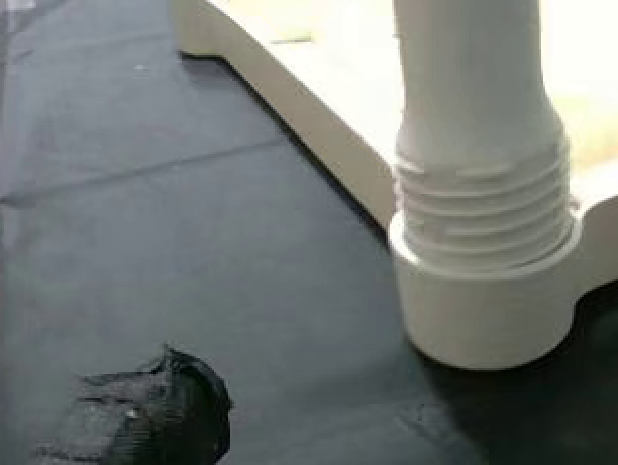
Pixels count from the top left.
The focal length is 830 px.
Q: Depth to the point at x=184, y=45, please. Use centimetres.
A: I'd estimate 50.5 cm.
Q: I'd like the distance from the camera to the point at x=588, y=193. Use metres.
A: It's roughly 0.223 m from the lens.
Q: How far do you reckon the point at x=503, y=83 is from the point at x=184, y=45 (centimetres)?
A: It comes to 34.9 cm.
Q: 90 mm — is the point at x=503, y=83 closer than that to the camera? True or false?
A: False
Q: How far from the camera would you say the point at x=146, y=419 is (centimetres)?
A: The point at x=146, y=419 sits about 8.1 cm away.
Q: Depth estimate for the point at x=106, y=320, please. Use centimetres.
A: Close to 28.6 cm.
